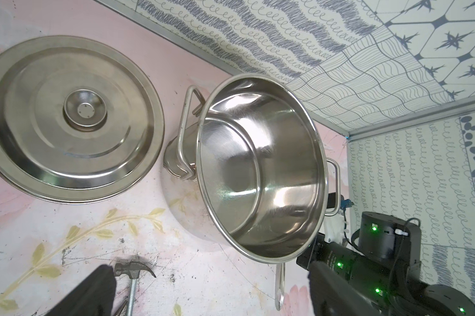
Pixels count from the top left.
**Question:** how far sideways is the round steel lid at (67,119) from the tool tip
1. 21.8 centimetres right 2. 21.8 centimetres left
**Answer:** 2. 21.8 centimetres left

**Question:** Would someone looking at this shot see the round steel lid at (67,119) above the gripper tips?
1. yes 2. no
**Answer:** 1. yes

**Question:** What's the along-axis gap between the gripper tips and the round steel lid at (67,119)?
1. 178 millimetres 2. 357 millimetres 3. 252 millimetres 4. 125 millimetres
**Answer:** 3. 252 millimetres

